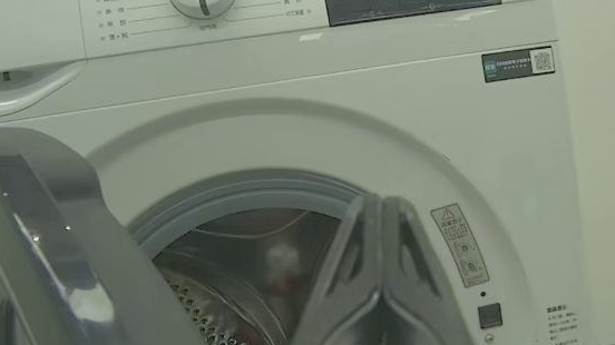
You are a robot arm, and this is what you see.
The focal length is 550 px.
Query: Point (164, 167) closer than 1000 millimetres to the lens? Format: JSON
Result: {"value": true}
Query: Point (27, 50) closer than 590 millimetres to the lens? Format: JSON
Result: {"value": true}
Query: Point (499, 228) closer than 180 millimetres to the lens? Format: JSON
Result: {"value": false}
